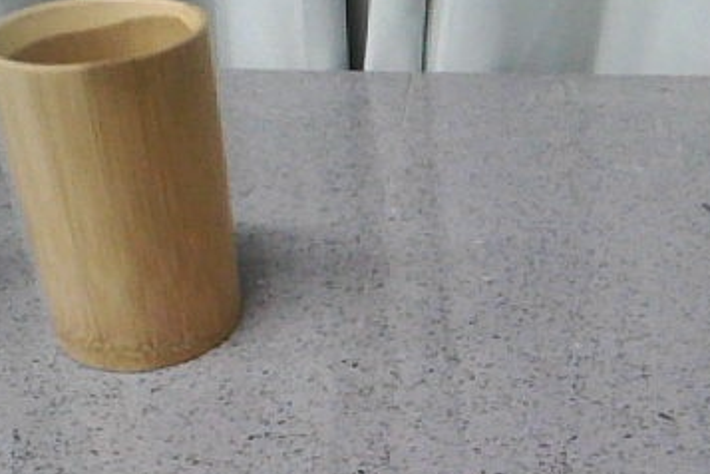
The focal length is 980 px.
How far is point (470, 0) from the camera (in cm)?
64.6
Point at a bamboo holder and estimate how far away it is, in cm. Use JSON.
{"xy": [104, 84], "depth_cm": 32.6}
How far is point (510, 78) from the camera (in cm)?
65.7
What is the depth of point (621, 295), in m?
0.437
